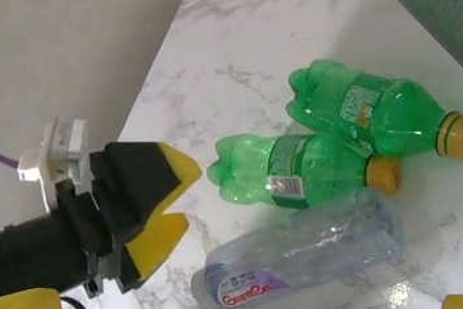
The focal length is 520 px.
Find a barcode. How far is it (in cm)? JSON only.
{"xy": [282, 187], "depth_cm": 40.5}
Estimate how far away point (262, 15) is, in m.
0.602
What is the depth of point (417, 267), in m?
0.362
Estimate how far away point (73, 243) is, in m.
0.323
